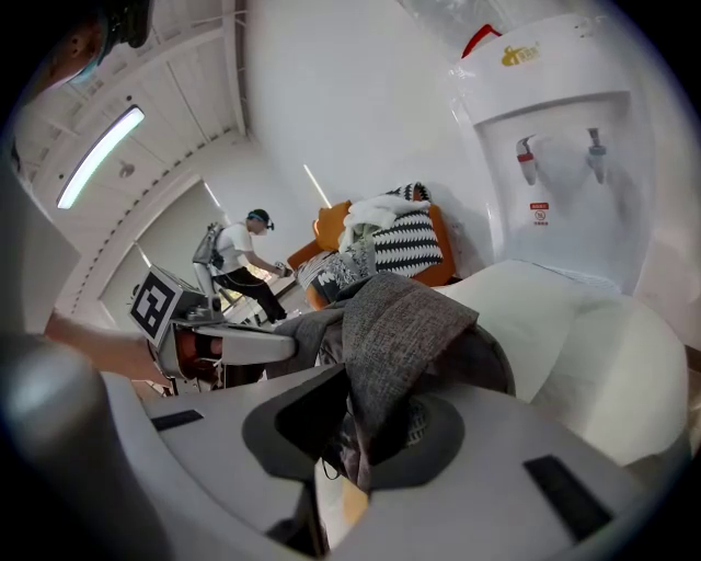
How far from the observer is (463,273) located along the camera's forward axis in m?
0.753

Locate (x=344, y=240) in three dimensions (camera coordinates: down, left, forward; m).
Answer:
(-0.209, 0.049, 0.793)

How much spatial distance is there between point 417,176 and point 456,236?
1.038 feet

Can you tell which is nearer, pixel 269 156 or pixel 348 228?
pixel 348 228

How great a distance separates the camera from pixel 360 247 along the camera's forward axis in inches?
21.17

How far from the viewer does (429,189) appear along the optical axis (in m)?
0.625

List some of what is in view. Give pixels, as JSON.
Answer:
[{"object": "person", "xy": [236, 268]}]

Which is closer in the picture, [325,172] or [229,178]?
[325,172]

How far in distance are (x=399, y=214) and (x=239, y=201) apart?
2.716 metres

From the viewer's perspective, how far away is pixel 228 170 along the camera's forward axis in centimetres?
193.8

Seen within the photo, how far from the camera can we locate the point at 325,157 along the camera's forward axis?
1056mm

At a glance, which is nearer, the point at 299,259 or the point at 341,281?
the point at 341,281

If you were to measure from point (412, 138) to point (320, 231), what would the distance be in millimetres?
1218

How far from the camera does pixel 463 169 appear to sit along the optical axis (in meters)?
0.450

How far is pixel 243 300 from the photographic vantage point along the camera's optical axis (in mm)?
2482

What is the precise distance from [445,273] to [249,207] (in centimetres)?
280.4

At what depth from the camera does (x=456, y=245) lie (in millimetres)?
698

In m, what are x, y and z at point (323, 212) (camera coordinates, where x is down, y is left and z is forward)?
(-0.622, 0.269, 1.363)
